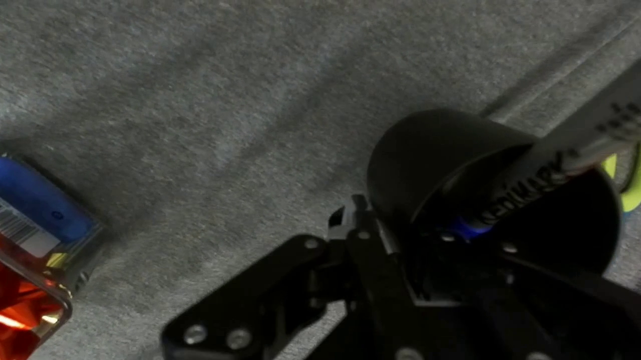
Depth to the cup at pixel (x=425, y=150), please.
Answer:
approx. 165 millimetres
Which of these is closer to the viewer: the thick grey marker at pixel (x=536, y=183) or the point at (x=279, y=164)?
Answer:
the thick grey marker at pixel (x=536, y=183)
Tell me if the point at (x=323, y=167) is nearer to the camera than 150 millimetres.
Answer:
no
